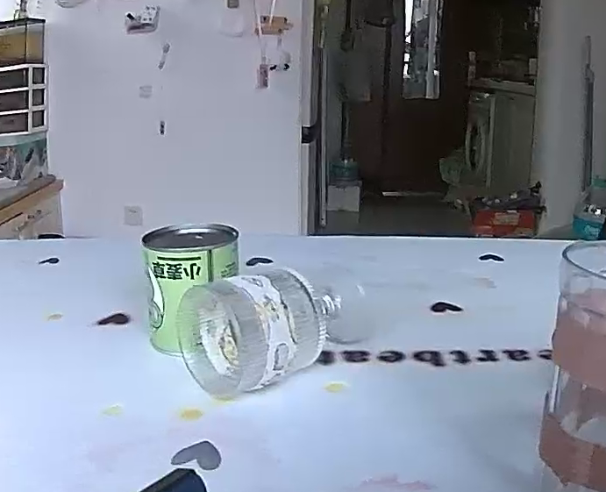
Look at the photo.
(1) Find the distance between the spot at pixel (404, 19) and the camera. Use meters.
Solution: around 4.45m
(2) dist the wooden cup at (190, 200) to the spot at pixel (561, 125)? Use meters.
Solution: I don't see a wooden cup.
